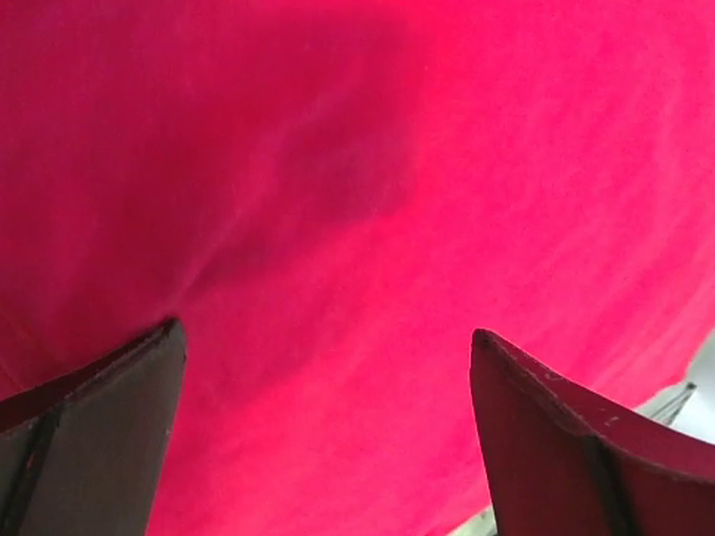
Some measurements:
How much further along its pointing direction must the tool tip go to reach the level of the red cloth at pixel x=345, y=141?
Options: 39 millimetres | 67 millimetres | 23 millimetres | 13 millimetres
39 millimetres
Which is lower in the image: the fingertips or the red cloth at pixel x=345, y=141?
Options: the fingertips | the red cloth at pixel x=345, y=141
the fingertips
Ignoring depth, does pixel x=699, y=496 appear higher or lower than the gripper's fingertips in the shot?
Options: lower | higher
lower
